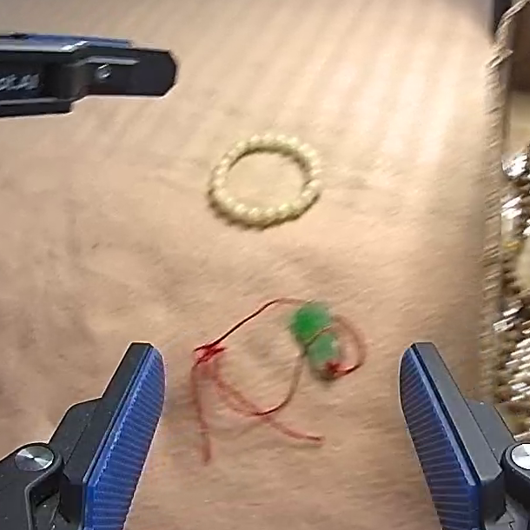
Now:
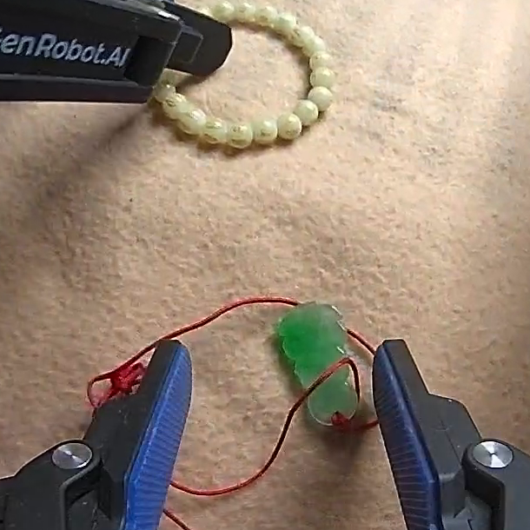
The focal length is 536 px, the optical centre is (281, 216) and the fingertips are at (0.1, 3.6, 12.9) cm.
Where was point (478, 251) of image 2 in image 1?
[419, 263]
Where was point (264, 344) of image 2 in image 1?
[287, 328]
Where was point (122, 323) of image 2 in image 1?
[204, 326]
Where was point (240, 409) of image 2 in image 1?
[273, 366]
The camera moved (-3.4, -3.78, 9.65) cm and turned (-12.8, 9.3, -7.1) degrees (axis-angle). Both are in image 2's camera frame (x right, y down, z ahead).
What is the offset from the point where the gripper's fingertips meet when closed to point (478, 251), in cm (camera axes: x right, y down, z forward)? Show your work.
In image 1: (419, 263)
Lens distortion: small
Without the rotation = (419, 263) rotated by (12.8, -9.3, 7.1) degrees = (330, 154)
Disparity in x = 330 − 478 = -148 px
Pixels from centre = 330 − 281 = 49 px
Depth = (focal length × move right − pixels from centre × move ahead) ÷ disparity = (536 × (-3.4) − 49 × 9.65) ÷ (-148) = (-1822.4 − 472.85) ÷ (-148) = -2295.25 ÷ (-148) = 15.5 cm
Right of the camera ≈ 6.0 cm
Down from the camera ≈ 1.1 cm
From the fingertips = (right, down, depth) − fingertips = (6.0, 1.1, 15.5) − (0.1, 3.6, 12.9) = (5.9, -2.5, 2.6) cm
If I closed now, would that point be between the fingertips? no
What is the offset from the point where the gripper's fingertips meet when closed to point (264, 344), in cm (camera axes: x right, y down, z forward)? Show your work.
In image 1: (287, 328)
Lens distortion: small
Without the rotation = (287, 328) rotated by (12.8, -9.3, 7.1) degrees = (194, 202)
Disparity in y = 202 − 344 = -142 px
Pixels from centre = 202 − 216 = -14 px
Depth = (focal length × move down − pixels from centre × move ahead) ÷ disparity = (536 × (-3.78) − (-14) × 9.65) ÷ (-142) = (-2026.08 − (-135.1)) ÷ (-142) = -1890.98 ÷ (-142) = 13.3 cm
Right of the camera = (x − centre x) × depth ÷ focal length = (264 − 281) × 13.3 ÷ 536 = -0.4 cm
Down from the camera = (y − centre y) × depth ÷ focal length = (344 − 216) × 13.3 ÷ 536 = 3.2 cm
From the fingertips = (right, down, depth) − fingertips = (-0.4, 3.2, 13.3) − (0.1, 3.6, 12.9) = (-0.5, -0.4, 0.4) cm
If I closed now, would that point be between the fingertips? maybe
